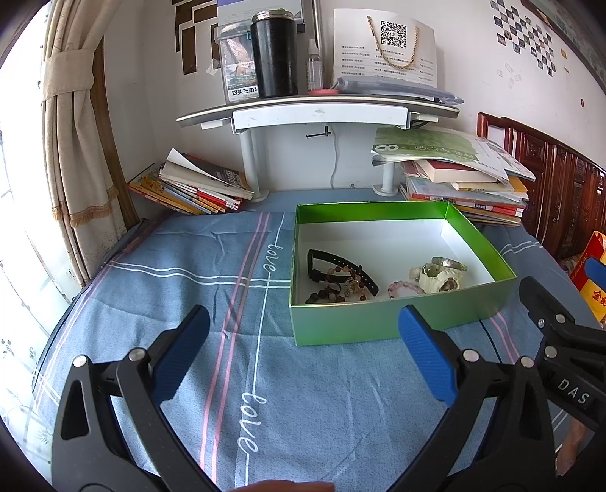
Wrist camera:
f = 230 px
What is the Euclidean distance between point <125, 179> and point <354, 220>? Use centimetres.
approximately 55.2 centimeters
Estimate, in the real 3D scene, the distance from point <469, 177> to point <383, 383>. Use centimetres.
approximately 38.1 centimeters
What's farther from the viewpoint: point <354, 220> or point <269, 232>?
point <269, 232>
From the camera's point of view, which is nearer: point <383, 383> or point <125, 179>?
point <383, 383>
